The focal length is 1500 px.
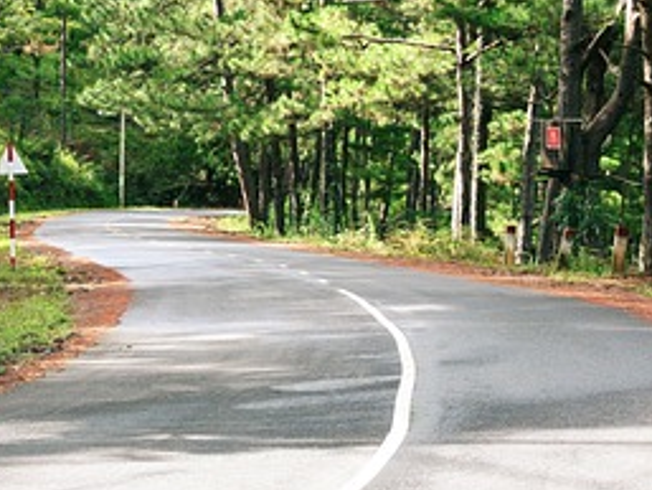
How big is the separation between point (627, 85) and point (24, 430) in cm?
1913

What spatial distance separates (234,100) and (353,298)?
2781cm

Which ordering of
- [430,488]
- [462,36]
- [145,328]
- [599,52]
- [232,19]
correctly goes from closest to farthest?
[430,488] → [145,328] → [599,52] → [462,36] → [232,19]

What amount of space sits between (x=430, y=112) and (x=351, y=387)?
29.3 m

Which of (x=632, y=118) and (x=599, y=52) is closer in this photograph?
(x=599, y=52)

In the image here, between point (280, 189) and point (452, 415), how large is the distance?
3841 cm

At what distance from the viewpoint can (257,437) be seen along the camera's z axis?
35.0 ft

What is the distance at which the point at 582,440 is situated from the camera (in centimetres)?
1057

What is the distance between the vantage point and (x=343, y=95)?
4021 cm

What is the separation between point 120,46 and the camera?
50735mm

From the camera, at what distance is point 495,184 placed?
44271 millimetres

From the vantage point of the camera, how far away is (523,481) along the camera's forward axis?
9183 millimetres

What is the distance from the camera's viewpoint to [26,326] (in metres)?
18.2

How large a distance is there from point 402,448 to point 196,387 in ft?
11.3

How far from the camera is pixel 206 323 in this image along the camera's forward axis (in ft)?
60.7

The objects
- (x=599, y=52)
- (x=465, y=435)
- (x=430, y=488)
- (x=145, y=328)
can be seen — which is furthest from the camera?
(x=599, y=52)

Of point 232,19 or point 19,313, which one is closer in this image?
point 19,313

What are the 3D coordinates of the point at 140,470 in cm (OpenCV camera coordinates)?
(-117, 142, 943)

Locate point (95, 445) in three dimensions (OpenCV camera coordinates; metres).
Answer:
(-1.60, 1.39, 10.37)

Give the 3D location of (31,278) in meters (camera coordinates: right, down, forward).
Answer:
(-5.14, 0.58, 25.94)

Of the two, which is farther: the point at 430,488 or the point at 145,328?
the point at 145,328

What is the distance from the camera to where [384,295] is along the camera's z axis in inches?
861

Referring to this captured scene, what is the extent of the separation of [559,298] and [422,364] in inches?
310
